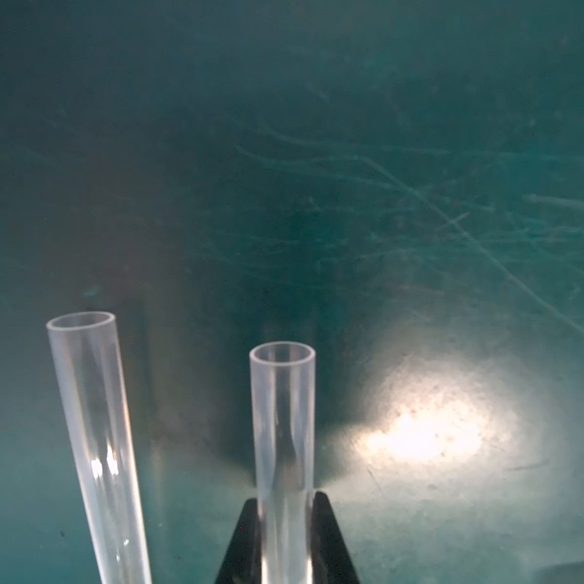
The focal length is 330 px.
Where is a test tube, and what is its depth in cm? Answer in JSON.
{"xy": [82, 333], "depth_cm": 9.0}
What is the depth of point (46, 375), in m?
0.099
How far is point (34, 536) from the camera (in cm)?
12.1
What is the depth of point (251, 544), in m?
0.073
